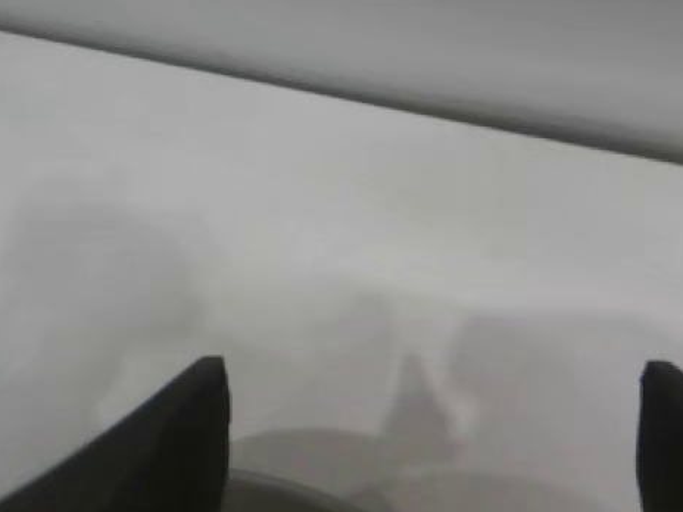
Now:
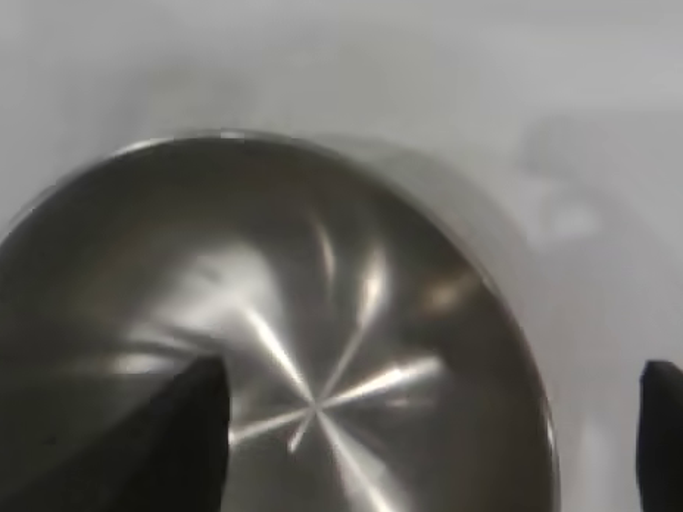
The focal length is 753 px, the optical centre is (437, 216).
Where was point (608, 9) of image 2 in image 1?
[681, 337]
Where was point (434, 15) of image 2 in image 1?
[474, 309]
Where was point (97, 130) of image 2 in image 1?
[39, 385]
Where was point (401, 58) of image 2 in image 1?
[427, 353]
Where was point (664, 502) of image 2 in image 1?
on the gripper
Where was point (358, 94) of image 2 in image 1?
[370, 390]
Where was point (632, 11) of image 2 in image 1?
out of view
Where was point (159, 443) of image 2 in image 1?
on the gripper
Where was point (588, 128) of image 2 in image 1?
hidden
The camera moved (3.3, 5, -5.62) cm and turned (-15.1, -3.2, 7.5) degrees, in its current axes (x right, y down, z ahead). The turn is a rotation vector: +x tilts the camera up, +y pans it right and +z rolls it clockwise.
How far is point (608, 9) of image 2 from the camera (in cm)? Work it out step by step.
Same point in image 1: (681, 337)
Lens distortion: small
Corrected for the turn = (681, 337) rotated by (15.1, 3.2, -7.5) degrees = (729, 102)
Disparity in x = 729 − 608 = 121 px
Pixels from centre = 729 − 437 = 292 px
Depth = (focal length × move right − pixels from centre × move ahead) ÷ disparity = (753 × 3.3 − 292 × (-5.62)) ÷ 121 = (2484.9 − (-1641.04)) ÷ 121 = 4125.94 ÷ 121 = 34.1 cm
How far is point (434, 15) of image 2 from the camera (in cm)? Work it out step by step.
Same point in image 1: (474, 309)
Lens distortion: small
Corrected for the turn = (474, 309) rotated by (15.1, 3.2, -7.5) degrees = (515, 101)
Disparity in y = 101 − 15 = 86 px
Pixels from centre = 101 − 216 = -115 px
Depth = (focal length × move down − pixels from centre × move ahead) ÷ disparity = (753 × 5 − (-115) × (-5.62)) ÷ 86 = (3765 − 646.3) ÷ 86 = 3118.7 ÷ 86 = 36.3 cm
